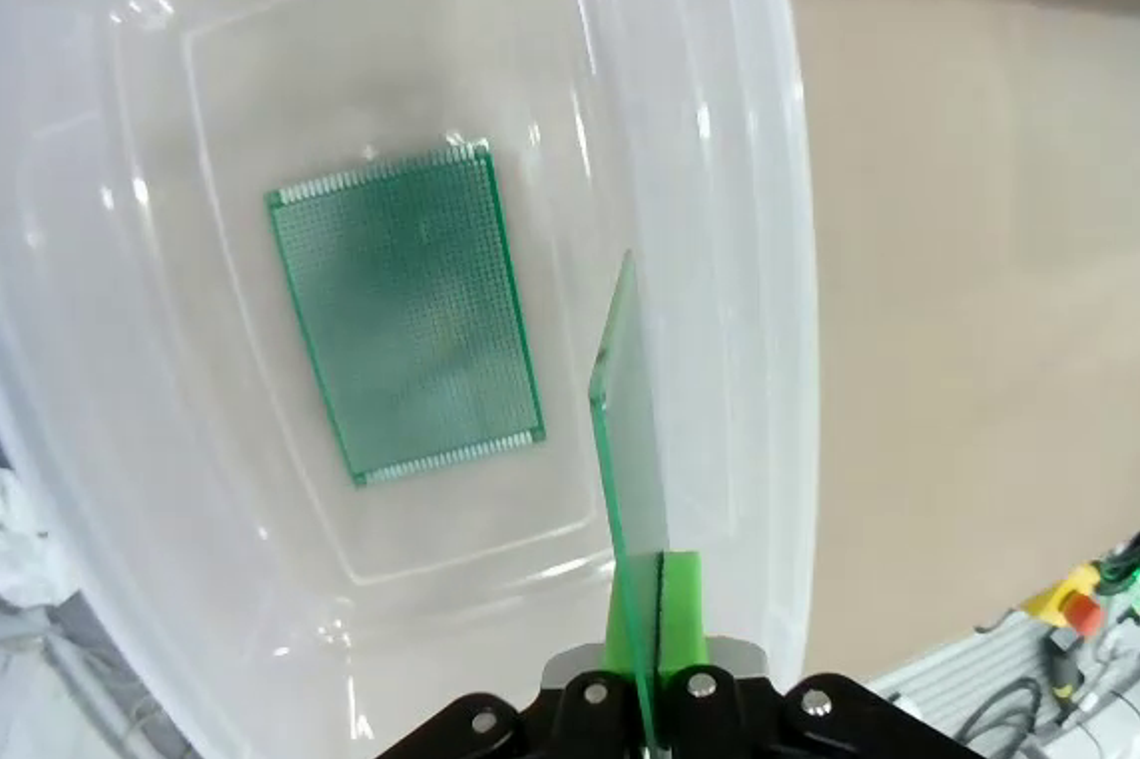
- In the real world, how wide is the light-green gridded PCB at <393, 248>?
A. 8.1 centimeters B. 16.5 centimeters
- A. 8.1 centimeters
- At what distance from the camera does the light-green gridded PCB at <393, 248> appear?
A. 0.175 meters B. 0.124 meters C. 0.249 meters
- C. 0.249 meters
